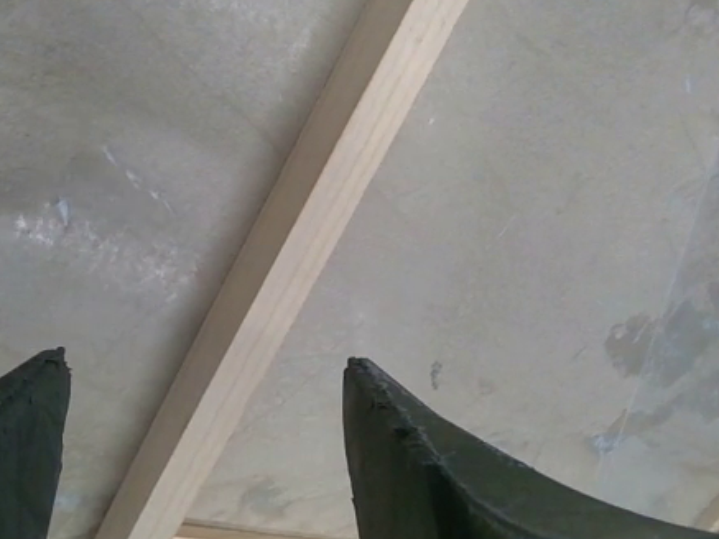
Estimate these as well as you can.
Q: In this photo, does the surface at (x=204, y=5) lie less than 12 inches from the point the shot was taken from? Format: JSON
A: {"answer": true}
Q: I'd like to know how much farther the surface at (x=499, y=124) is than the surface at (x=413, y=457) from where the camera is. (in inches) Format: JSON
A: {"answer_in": 5.2}
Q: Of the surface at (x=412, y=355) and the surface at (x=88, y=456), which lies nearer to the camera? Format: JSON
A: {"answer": "surface at (x=88, y=456)"}
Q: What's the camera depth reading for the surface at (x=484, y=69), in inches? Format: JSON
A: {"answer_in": 8.4}
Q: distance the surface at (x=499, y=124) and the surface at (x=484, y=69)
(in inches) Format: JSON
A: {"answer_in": 0.8}
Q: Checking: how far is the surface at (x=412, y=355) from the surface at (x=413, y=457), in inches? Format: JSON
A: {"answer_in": 6.4}
